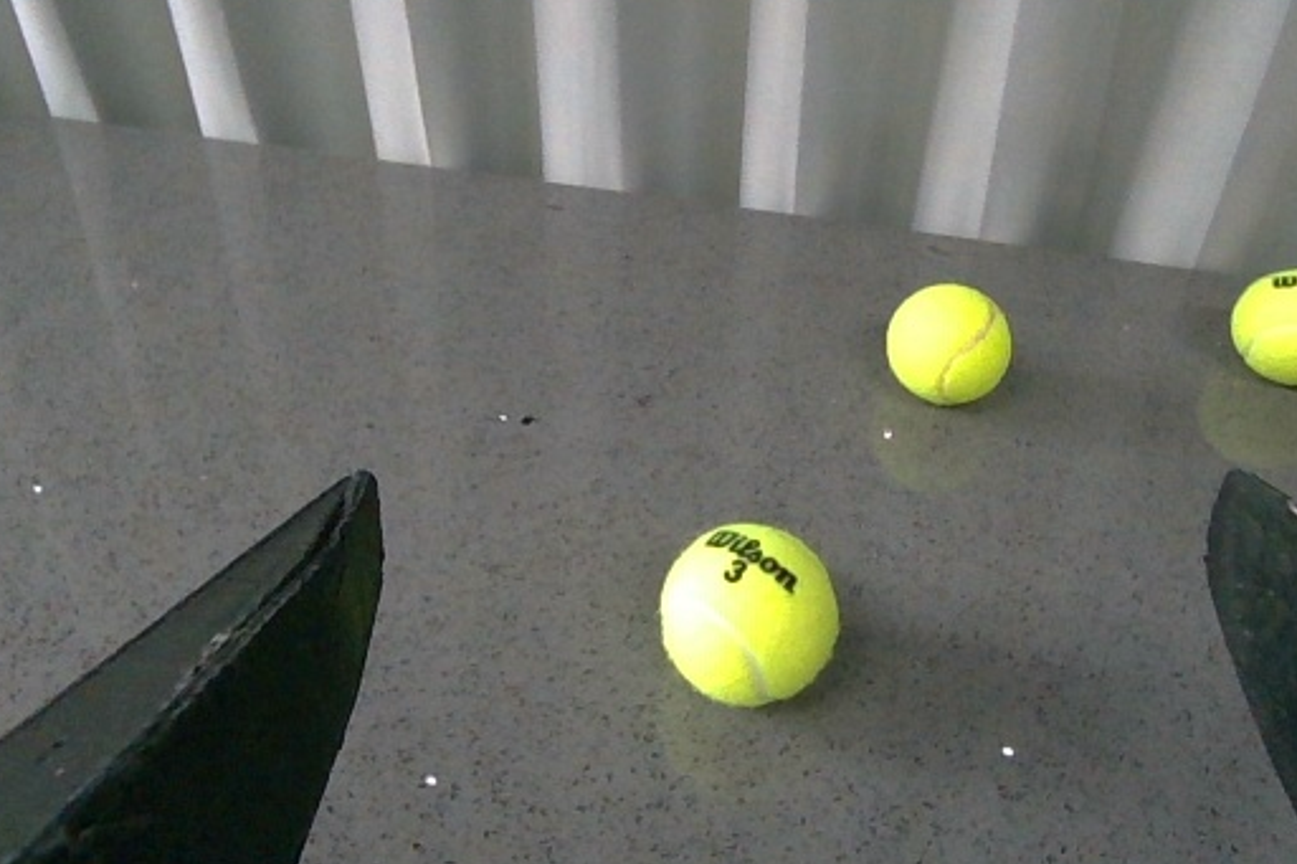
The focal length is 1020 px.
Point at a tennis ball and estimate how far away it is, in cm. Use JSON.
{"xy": [751, 614], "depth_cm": 35.8}
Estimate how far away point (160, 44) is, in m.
0.814
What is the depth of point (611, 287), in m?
0.654
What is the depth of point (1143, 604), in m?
0.441
